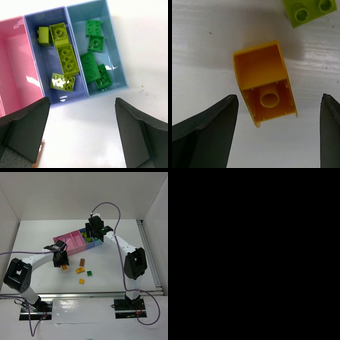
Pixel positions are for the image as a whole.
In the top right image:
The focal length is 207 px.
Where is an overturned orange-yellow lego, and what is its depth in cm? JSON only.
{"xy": [264, 84], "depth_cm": 12.9}
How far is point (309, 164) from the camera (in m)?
0.250
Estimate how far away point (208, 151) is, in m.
0.101
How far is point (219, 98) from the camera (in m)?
0.179
